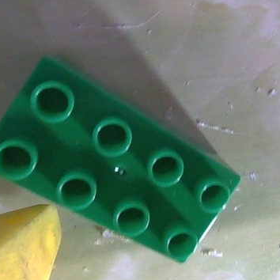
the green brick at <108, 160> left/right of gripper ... Left.
